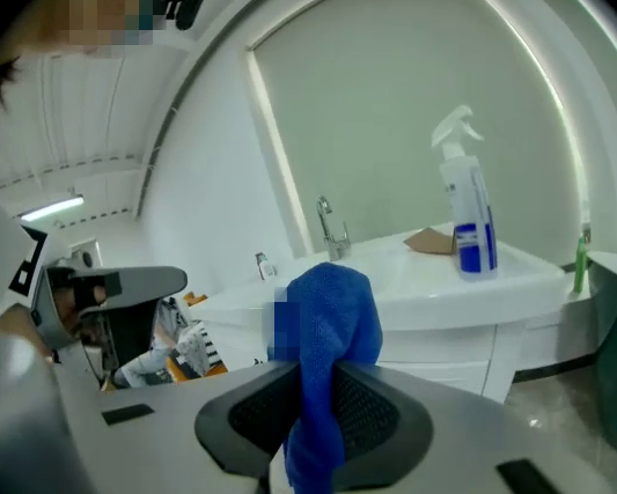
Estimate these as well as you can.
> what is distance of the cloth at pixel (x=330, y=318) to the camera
3.9 inches or so.
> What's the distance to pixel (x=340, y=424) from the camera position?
About 2.8 inches from the camera.
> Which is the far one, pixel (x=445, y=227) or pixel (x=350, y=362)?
That would be pixel (x=445, y=227).
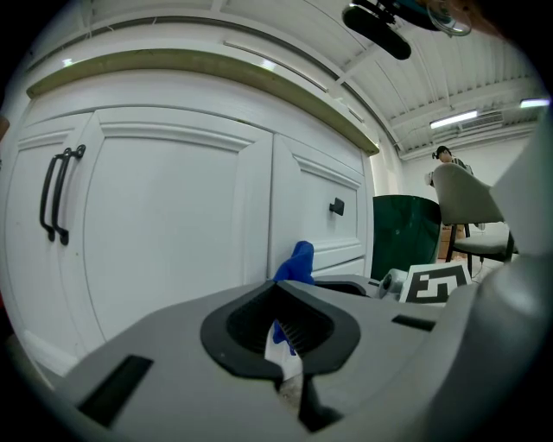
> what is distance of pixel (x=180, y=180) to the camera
5.0 inches or so.
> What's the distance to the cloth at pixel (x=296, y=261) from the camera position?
About 6.0 inches from the camera.
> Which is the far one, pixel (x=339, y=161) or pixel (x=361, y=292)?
That would be pixel (x=339, y=161).
